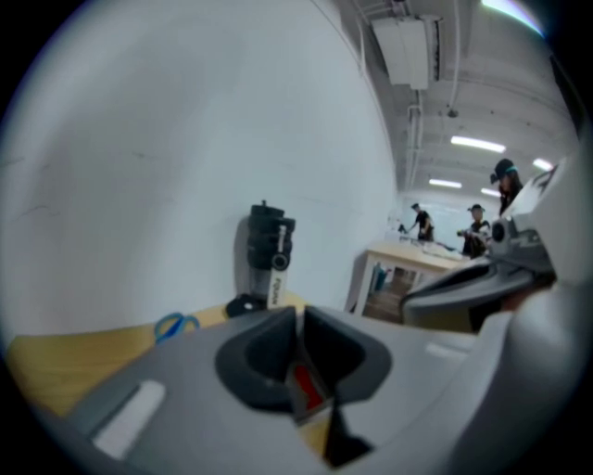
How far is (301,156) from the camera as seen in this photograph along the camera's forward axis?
0.34 m

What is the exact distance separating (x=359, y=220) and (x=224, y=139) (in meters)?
0.83

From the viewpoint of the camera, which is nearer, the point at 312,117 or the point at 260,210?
the point at 260,210

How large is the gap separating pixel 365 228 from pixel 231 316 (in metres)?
1.06

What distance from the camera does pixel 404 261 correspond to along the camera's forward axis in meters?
0.71

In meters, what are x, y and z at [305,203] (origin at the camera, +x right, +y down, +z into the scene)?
(0.022, -0.100, 0.384)

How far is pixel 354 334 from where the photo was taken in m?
0.06

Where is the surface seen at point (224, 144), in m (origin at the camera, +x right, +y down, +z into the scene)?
(-0.121, -0.158, 0.191)

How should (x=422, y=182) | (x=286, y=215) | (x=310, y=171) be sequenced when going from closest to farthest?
(x=286, y=215)
(x=310, y=171)
(x=422, y=182)

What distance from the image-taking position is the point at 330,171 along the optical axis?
462 mm

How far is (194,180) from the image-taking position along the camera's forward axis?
171 mm

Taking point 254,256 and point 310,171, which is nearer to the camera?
point 254,256

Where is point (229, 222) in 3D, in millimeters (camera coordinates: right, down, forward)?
(-119, -30, 229)

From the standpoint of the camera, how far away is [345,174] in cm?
56.8

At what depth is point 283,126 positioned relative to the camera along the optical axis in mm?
272

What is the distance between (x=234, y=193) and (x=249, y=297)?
0.18 metres

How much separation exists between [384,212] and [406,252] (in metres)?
1.23

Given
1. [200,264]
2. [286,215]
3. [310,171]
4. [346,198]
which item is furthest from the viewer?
[346,198]

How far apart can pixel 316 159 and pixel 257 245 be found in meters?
0.33

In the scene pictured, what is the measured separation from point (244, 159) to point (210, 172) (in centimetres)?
6.7

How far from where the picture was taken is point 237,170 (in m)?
0.22

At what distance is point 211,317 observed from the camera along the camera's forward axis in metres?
0.20

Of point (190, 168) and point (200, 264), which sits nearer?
point (190, 168)
